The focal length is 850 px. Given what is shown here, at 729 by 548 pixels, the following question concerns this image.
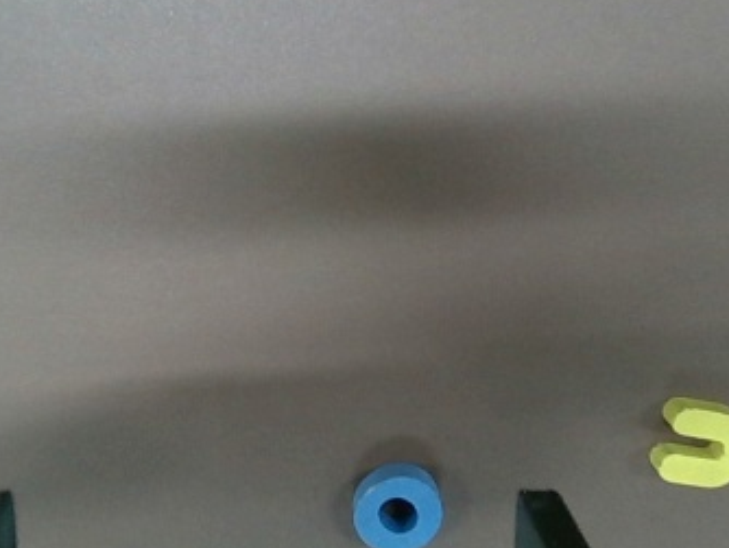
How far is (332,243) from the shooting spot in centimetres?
22.6

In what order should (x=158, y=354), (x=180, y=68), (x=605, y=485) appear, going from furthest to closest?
(x=605, y=485) > (x=158, y=354) > (x=180, y=68)

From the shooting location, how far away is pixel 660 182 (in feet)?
0.752

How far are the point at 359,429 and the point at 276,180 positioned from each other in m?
0.075

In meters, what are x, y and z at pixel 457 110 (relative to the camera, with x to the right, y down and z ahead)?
(0.024, -0.043, 0.219)

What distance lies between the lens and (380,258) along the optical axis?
0.751 feet

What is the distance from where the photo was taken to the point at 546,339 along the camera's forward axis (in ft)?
0.788

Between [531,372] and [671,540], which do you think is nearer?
[531,372]

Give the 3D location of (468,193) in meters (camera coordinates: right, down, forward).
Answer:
(0.027, -0.022, 0.225)

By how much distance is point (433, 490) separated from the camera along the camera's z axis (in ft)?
0.796

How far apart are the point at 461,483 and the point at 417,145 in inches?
3.91

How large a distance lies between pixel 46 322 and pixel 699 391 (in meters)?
0.183

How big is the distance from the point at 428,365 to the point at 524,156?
0.063 metres

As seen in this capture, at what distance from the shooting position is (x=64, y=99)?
0.208 m

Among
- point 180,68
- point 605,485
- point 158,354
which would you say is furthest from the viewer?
point 605,485

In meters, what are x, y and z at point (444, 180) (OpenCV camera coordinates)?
(0.021, -0.025, 0.224)

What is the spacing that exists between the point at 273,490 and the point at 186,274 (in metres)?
0.068

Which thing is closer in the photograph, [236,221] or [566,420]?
[236,221]

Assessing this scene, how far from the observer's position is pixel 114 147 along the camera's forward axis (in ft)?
0.700

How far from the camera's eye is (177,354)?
0.761ft

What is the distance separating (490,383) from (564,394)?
0.071 ft

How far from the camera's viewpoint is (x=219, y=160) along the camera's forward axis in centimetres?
21.7

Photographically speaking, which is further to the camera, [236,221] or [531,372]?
[531,372]
